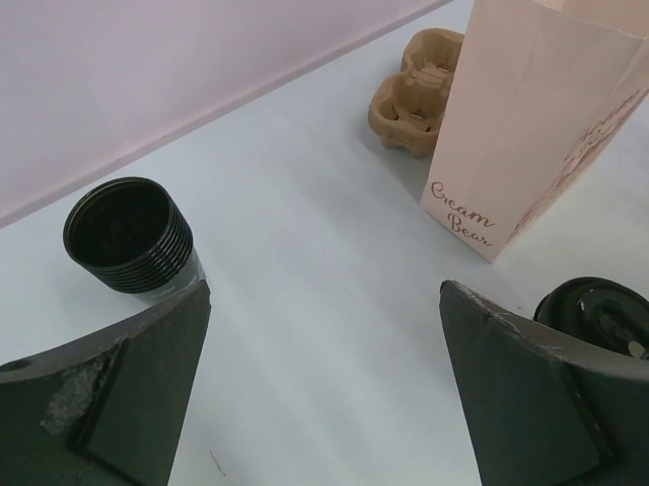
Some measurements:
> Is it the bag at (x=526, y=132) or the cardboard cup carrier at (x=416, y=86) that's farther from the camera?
The cardboard cup carrier
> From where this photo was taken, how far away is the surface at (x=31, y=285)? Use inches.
17.5 in
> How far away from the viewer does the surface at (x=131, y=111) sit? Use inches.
19.8 in
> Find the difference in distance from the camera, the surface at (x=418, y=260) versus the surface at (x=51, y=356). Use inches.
14.5 in
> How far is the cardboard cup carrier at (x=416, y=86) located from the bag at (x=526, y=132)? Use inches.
9.5 in
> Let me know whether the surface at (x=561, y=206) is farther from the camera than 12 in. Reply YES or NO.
YES
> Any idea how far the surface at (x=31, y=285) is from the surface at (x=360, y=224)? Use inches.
15.0 in
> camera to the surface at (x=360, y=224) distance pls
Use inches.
18.7 in
